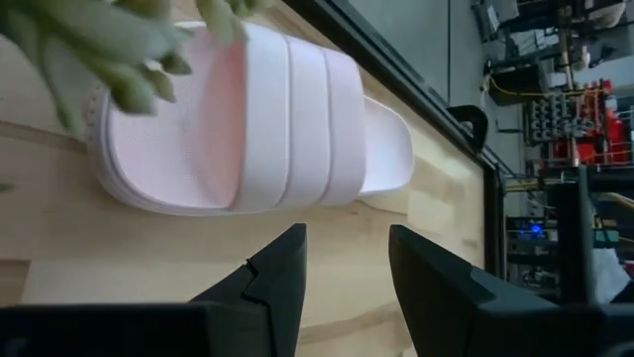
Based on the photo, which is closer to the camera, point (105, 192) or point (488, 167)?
point (105, 192)

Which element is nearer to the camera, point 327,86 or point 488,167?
point 327,86

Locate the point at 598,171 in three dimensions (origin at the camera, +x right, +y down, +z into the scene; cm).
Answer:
(76.6, -2.8, 87.0)

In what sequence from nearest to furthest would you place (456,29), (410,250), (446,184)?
1. (410,250)
2. (446,184)
3. (456,29)

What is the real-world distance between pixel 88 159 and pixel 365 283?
0.235 meters

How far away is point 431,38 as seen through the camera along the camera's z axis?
8.550ft

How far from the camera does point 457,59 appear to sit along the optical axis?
3.047m

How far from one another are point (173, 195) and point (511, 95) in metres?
4.417

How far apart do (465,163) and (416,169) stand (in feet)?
0.643

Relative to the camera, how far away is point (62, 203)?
13.3 cm

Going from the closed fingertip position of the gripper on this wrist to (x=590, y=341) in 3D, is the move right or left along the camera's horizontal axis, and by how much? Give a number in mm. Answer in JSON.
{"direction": "right", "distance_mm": 21}

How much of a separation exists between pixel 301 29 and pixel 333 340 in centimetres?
24.8

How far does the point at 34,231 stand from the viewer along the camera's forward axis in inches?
4.95

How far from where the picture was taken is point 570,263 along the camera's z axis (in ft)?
2.623

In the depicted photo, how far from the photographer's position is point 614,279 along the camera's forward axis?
90.3 cm

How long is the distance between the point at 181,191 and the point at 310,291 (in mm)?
136

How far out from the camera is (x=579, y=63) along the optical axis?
362.8cm

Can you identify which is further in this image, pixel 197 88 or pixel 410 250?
pixel 197 88

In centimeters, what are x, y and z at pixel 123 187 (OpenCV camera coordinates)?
(-7.8, 0.3, 12.7)

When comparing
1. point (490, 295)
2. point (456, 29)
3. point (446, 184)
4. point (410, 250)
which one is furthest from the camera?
point (456, 29)

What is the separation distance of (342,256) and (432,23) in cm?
289.2

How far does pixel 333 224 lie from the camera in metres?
0.266

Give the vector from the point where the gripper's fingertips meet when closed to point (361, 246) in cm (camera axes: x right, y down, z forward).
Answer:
(2.8, 4.0, 18.4)

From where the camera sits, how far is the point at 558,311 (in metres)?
0.040

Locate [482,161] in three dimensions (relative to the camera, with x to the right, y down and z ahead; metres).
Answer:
(0.299, -0.037, 0.586)

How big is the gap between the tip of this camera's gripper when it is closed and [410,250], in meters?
0.028

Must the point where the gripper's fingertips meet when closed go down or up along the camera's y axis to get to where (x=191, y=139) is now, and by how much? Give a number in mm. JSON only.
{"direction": "up", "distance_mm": 38}
